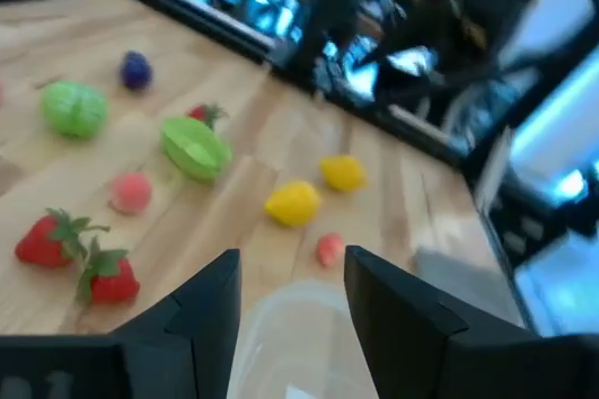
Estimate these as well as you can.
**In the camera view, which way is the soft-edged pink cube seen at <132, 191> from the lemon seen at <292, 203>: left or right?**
Left

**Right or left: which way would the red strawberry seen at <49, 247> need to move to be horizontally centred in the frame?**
Right

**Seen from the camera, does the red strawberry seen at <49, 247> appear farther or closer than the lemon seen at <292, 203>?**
Closer

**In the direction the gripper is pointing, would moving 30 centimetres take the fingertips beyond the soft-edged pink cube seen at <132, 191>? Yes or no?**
Yes

